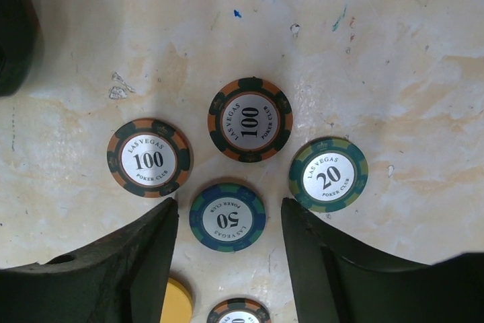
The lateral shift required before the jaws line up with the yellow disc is 0.031 m to the left.
